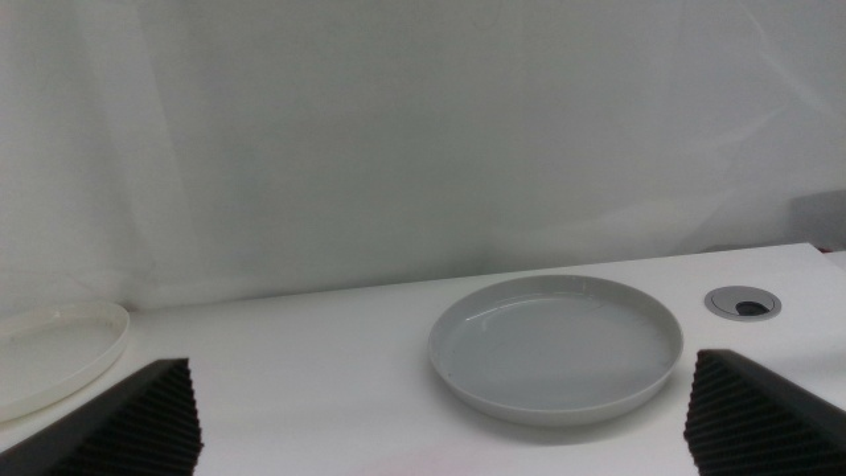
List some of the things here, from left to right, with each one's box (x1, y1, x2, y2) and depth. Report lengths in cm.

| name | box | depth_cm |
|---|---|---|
| white round tray | [0, 303, 130, 422] | 58.3 |
| white round tray | [428, 275, 683, 426] | 46.0 |

